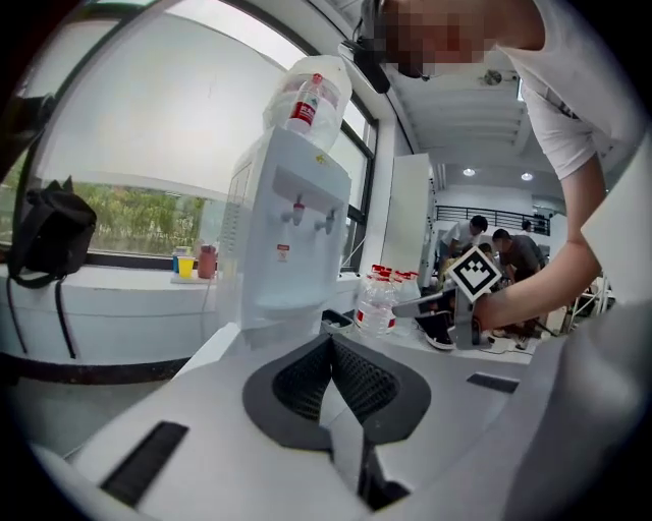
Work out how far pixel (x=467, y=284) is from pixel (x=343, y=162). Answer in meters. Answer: approximately 1.55 m
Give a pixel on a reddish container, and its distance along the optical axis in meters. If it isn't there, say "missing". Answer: (x=207, y=262), 0.53 m
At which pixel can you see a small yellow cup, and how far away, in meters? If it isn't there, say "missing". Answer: (x=184, y=267), 0.47 m
